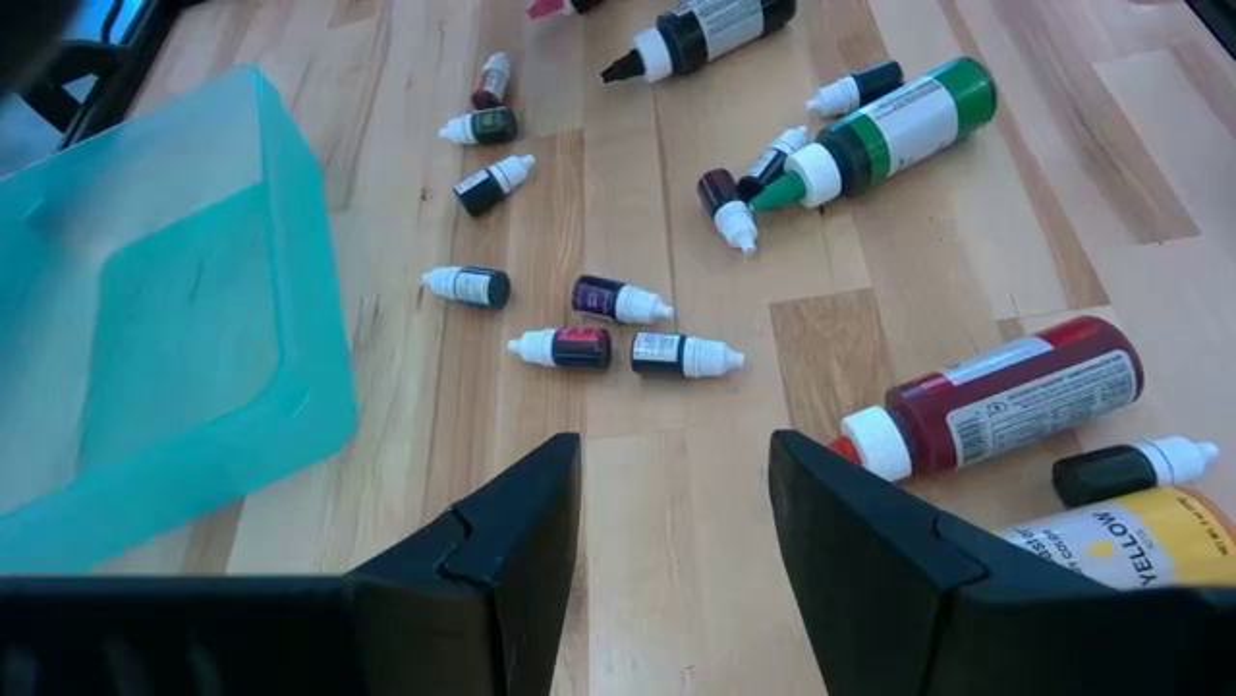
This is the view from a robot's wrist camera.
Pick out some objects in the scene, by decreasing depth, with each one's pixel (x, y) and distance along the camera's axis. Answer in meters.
- small dropper bottle: [493, 82]; 0.397 m
- teal plastic container: [174, 341]; 0.371 m
- black bottle: [489, 186]; 0.351 m
- small dropper bottle: [850, 93]; 0.321 m
- black bottle: [491, 289]; 0.313 m
- small dropper bottle: [769, 165]; 0.304 m
- small dropper bottle: [730, 215]; 0.299 m
- small dropper bottle: [617, 300]; 0.290 m
- green bottle: [922, 118]; 0.282 m
- small dropper bottle: [651, 352]; 0.271 m
- red bottle: [1065, 376]; 0.210 m
- small dropper bottle: [1095, 476]; 0.208 m
- yellow bottle: [1159, 536]; 0.182 m

